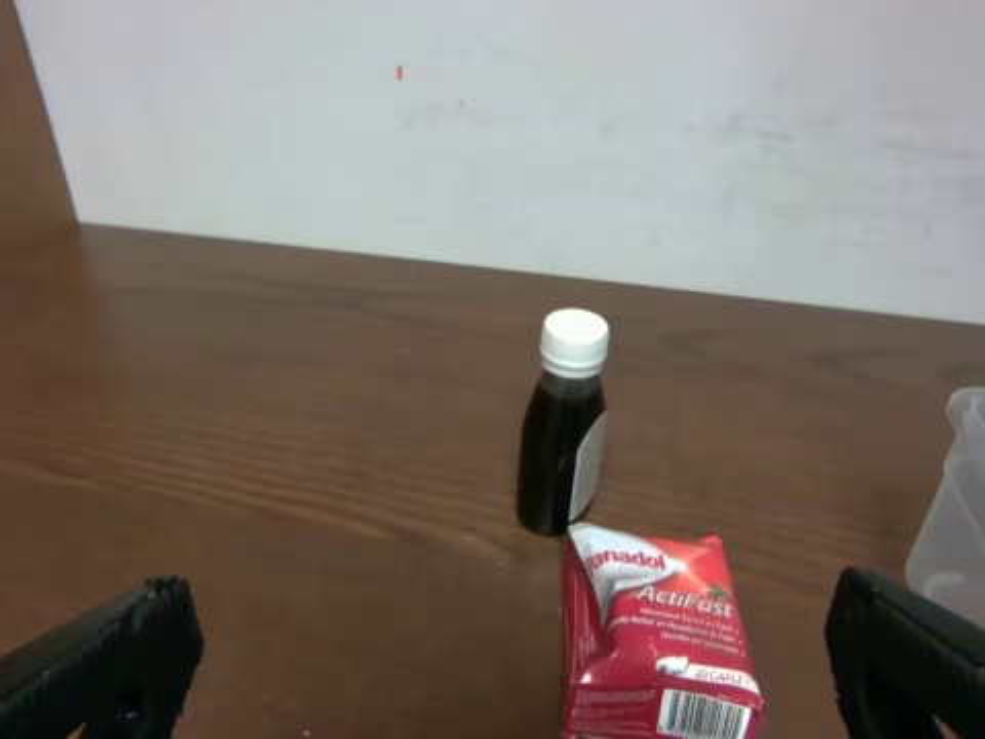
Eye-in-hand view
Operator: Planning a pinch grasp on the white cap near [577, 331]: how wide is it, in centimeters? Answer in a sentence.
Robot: The white cap near [577, 331] is approximately 2.8 centimeters in width.
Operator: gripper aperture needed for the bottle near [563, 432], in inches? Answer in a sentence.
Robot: From the image, the width of the bottle near [563, 432] is estimated at 1.4 inches.
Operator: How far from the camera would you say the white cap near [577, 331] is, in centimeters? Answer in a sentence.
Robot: Looking through the camera, the white cap near [577, 331] is about 29.5 centimeters away.
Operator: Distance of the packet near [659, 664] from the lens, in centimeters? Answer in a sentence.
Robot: The camera sees the packet near [659, 664] at a depth of 23.8 centimeters.
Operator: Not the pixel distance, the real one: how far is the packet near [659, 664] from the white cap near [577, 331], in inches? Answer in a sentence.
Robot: The white cap near [577, 331] lies at a distance from the packet near [659, 664] of about 5.4 inches.
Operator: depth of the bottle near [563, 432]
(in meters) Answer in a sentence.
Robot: The bottle near [563, 432] has a depth from the camera of 0.311 meters.
